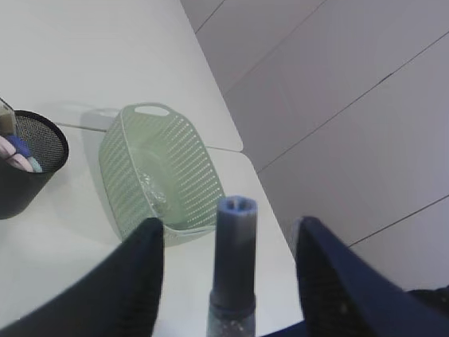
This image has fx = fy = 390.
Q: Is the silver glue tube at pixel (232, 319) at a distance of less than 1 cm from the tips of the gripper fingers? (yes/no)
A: No
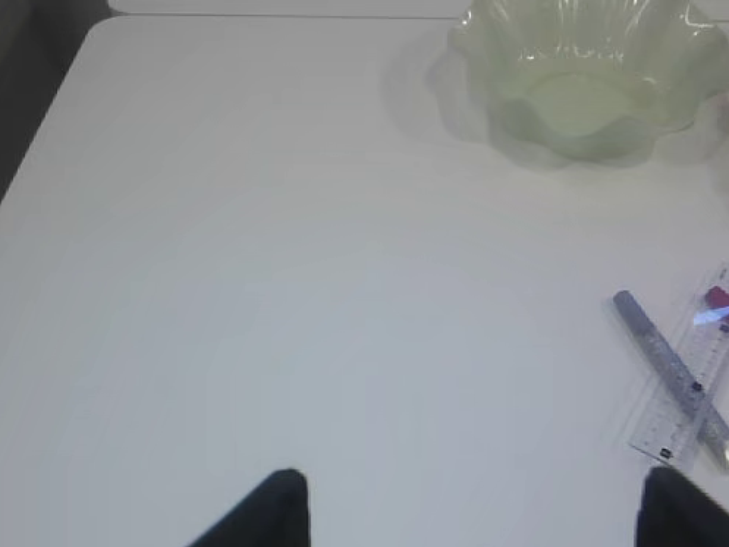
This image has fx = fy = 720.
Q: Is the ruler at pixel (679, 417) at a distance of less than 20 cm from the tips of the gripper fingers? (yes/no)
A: No
